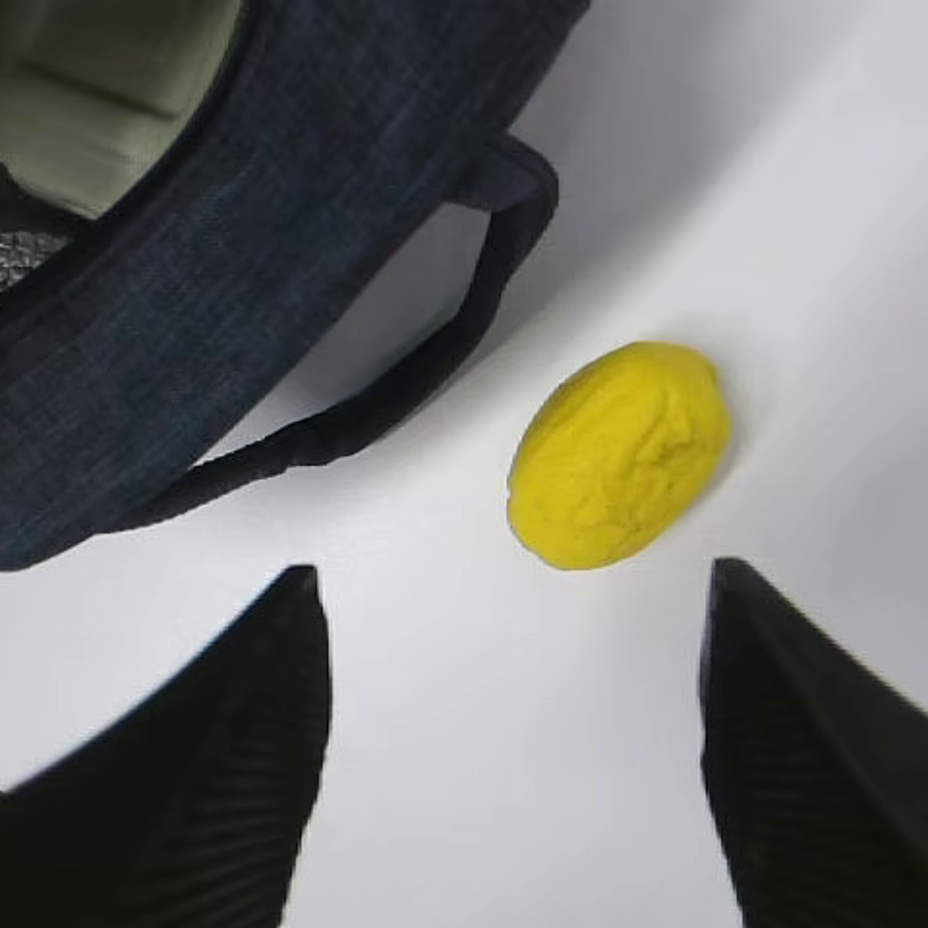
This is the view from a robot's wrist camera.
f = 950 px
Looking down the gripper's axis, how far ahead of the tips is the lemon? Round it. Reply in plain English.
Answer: The axial distance from the jaws to the lemon is 11cm.
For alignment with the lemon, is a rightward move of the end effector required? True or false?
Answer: true
